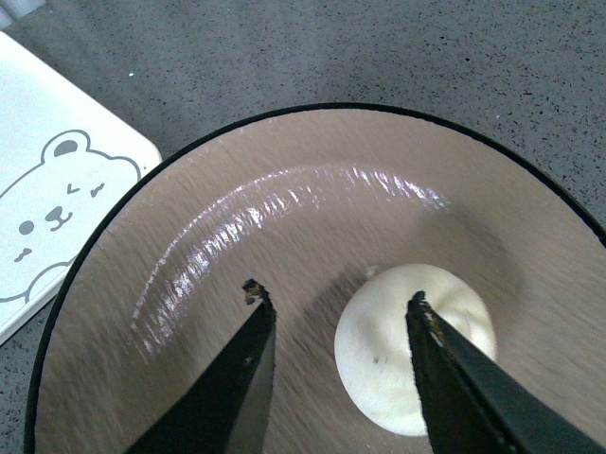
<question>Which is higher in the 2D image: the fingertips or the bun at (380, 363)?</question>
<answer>In the 2D image, the fingertips appear higher than the bun at (380, 363).</answer>
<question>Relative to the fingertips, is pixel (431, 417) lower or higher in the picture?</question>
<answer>Pixel (431, 417) is lower in the picture.</answer>
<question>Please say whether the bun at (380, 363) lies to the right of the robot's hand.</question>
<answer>Yes</answer>
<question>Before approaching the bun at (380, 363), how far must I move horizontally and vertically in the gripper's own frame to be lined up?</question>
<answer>The sideways and vertical offset from the gripper's axis to the bun at (380, 363) is 1.7 cm right and 3.2 cm down.</answer>
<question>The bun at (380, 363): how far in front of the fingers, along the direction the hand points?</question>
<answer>The gripper's remaining advance to be level with the bun at (380, 363) is 1.0 cm.</answer>
